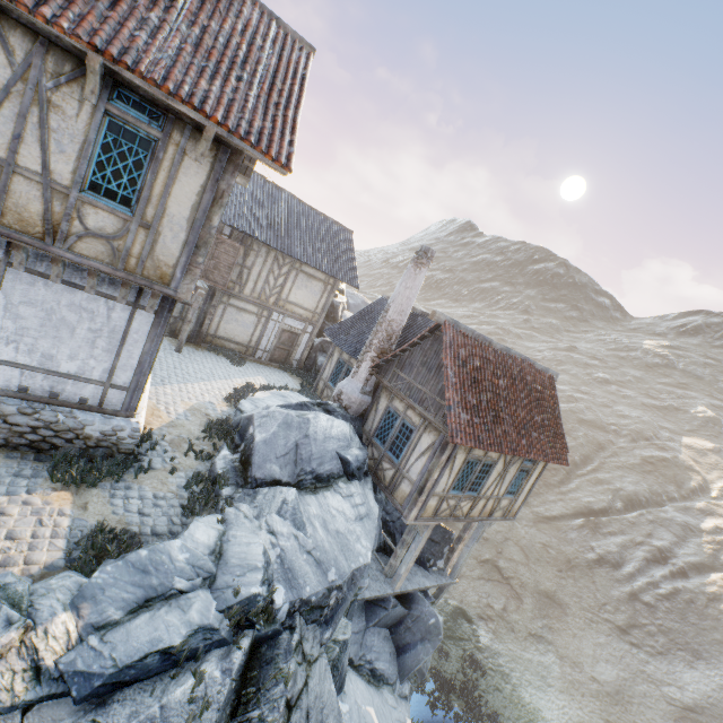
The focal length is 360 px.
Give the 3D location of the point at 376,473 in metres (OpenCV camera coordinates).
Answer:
(0.53, 3.88, 12.48)

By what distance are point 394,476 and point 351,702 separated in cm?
574

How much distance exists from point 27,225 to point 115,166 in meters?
1.64

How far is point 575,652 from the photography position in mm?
21719

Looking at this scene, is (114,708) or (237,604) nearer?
(114,708)

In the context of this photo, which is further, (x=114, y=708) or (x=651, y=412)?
(x=651, y=412)

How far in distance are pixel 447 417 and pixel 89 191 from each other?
918 cm

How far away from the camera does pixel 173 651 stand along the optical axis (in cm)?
484

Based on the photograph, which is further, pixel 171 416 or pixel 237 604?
pixel 171 416

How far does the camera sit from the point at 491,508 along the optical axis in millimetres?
13336

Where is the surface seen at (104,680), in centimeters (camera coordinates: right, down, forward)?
(-304, 378, 428)

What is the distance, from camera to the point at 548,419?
14281 millimetres

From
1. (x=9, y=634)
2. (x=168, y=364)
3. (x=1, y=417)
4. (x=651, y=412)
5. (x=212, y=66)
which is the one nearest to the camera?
(x=9, y=634)

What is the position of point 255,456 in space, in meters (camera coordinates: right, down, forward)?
(-2.69, 2.43, 9.21)

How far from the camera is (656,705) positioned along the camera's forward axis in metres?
19.5

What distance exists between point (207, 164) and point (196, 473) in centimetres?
659

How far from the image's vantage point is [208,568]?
6188mm

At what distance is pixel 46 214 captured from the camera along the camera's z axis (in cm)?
573

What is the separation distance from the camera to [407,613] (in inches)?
522

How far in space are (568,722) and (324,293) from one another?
25.1 metres

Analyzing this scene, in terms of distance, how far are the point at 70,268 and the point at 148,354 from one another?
2.02 meters

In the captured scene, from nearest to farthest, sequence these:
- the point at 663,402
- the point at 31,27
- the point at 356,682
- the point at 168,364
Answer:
the point at 31,27
the point at 356,682
the point at 168,364
the point at 663,402

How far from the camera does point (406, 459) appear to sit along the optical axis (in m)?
11.6
